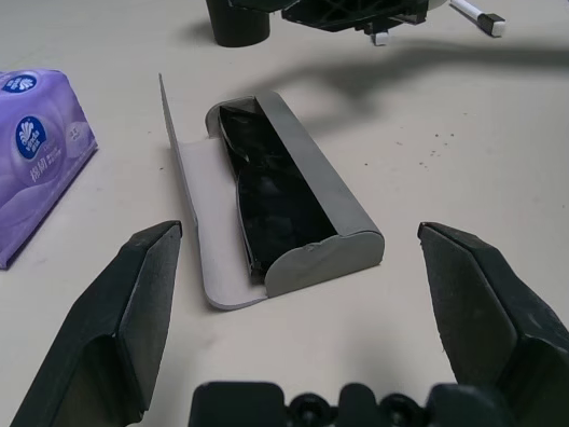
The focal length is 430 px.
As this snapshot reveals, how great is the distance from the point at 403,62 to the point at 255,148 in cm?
20.0

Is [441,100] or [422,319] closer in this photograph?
[422,319]

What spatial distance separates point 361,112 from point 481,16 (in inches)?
8.04

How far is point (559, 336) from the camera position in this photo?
7.6 centimetres

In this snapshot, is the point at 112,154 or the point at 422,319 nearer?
the point at 422,319

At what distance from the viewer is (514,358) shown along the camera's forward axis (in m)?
0.079

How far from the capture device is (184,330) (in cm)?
18.7

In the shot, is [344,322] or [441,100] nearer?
[344,322]

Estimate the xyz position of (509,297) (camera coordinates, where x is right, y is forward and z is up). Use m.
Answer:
(0.045, 0.085, -0.017)

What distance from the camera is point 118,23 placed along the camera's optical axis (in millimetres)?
566

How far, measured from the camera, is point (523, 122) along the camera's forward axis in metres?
0.284

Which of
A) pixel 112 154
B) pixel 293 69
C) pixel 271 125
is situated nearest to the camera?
pixel 271 125

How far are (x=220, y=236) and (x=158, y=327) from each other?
0.427ft

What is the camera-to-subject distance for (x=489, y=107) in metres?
0.303

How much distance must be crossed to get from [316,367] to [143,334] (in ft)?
0.318

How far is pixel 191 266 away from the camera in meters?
0.215

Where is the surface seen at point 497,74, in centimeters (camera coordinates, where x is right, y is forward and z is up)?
(16.9, 33.8, 11.0)

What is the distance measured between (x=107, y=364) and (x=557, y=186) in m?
0.244

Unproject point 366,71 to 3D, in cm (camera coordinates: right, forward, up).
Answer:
(7.1, 36.8, 12.3)

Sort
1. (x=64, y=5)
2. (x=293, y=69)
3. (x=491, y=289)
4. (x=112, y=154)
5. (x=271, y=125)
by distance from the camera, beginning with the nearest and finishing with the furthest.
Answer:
(x=491, y=289) → (x=271, y=125) → (x=112, y=154) → (x=293, y=69) → (x=64, y=5)

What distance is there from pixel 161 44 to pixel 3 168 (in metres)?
0.309

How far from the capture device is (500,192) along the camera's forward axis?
0.235m

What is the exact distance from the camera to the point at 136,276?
90 mm
